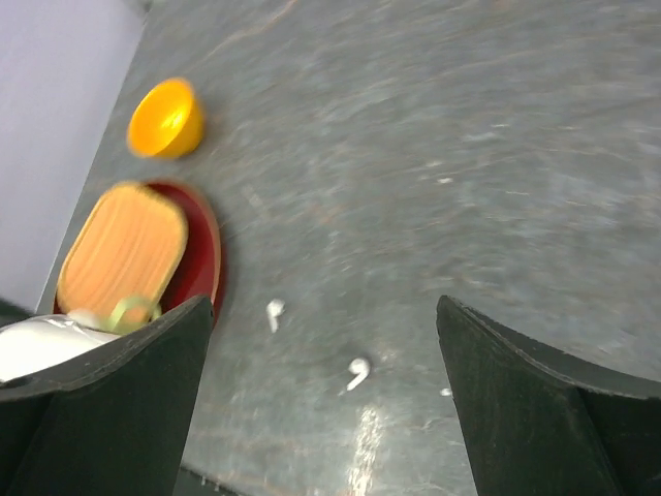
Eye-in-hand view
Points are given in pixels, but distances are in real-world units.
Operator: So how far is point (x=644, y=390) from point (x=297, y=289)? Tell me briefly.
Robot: 0.390 m or so.
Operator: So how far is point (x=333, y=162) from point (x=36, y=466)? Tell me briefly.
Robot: 0.437 m or so.
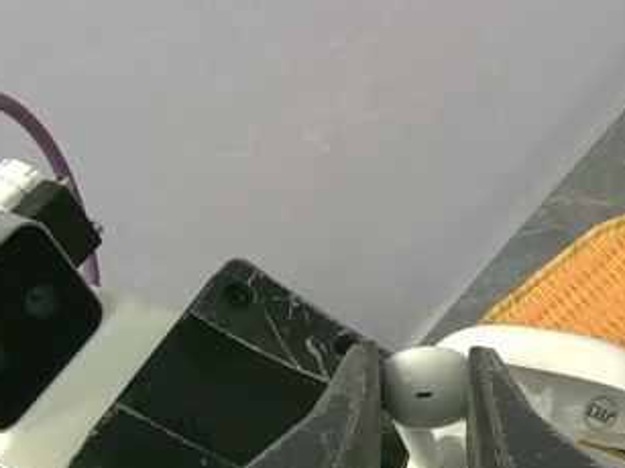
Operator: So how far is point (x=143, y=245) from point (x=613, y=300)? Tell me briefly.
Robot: 0.362 m or so.
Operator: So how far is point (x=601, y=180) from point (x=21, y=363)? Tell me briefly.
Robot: 0.558 m or so.
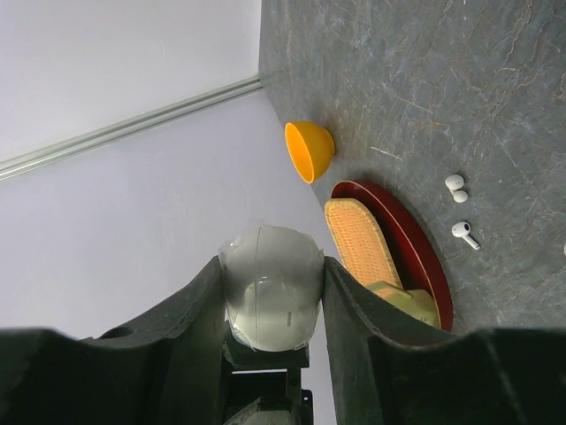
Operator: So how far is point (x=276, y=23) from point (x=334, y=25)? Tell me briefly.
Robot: 0.220 m or so.
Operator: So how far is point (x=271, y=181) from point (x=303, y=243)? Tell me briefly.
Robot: 0.760 m or so.
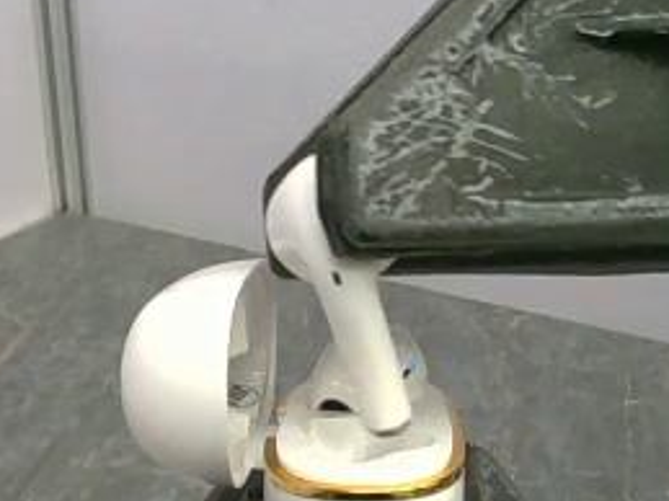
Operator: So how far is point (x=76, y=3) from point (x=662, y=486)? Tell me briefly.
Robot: 0.693 m or so.
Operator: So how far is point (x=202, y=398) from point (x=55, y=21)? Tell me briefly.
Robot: 0.943 m or so.
